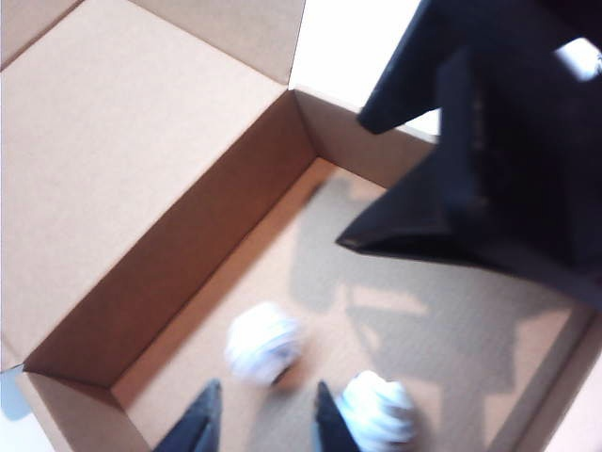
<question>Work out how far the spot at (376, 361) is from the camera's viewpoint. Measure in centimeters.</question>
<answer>Approximately 21.3 cm</answer>
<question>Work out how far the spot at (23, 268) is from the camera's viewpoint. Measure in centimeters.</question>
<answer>Approximately 22.0 cm</answer>
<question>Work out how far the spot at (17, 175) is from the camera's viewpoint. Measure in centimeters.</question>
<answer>Approximately 24.7 cm</answer>
